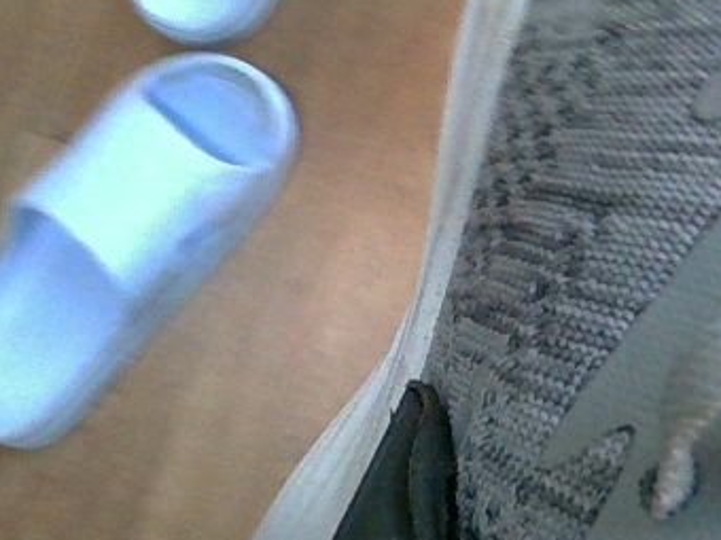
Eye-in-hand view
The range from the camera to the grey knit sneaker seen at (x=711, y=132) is 7.5 cm.
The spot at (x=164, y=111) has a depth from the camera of 41.4 cm.
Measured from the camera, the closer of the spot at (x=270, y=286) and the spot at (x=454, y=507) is the spot at (x=454, y=507).
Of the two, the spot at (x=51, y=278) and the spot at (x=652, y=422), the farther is the spot at (x=51, y=278).
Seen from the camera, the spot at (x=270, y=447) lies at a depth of 44.9 cm.
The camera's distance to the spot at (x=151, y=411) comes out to 46.1 cm.
